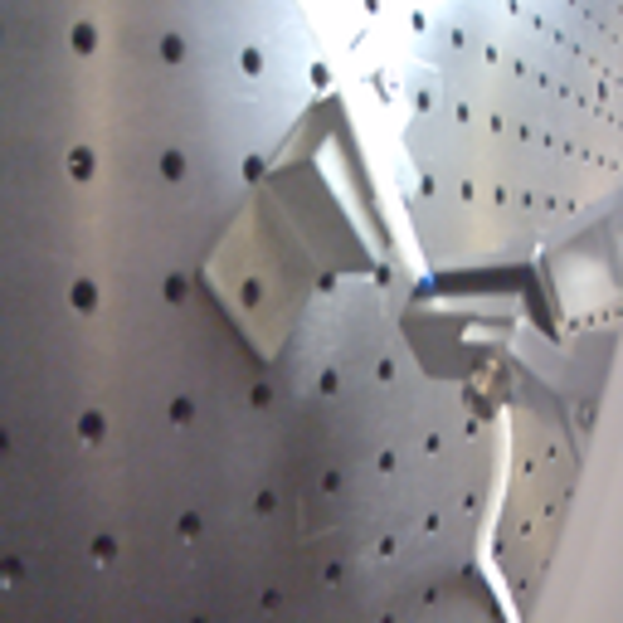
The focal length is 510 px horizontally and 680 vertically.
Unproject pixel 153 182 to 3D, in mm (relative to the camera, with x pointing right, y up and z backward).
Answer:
(-42, 26, -126)

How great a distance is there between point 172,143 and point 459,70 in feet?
0.420

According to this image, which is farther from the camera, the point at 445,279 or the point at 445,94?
the point at 445,94

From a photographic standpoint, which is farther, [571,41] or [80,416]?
[571,41]

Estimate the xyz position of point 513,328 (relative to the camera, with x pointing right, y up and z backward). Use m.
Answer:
(0.041, -0.002, -0.101)

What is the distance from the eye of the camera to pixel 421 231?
0.186 m

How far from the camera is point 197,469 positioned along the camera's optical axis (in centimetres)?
13.5

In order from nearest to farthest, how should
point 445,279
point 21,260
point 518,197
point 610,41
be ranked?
1. point 21,260
2. point 445,279
3. point 518,197
4. point 610,41

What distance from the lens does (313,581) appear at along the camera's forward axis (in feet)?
0.524

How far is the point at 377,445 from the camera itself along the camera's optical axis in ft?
0.573

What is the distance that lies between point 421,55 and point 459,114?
1.25 inches

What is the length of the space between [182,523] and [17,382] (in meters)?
0.057

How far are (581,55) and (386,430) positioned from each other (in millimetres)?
228

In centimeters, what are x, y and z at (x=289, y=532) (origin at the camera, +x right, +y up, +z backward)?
(-0.8, -5.1, -15.4)

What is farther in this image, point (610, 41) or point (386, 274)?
point (610, 41)

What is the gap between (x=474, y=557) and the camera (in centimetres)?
21.1

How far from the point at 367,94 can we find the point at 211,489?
92 millimetres

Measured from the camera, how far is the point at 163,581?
12.9 centimetres

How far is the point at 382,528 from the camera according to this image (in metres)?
0.177

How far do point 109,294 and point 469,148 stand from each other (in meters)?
0.151

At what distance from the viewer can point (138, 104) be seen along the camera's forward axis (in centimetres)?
12.3

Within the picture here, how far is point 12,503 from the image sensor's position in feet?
0.346

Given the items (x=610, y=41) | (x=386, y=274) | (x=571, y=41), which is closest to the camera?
(x=386, y=274)
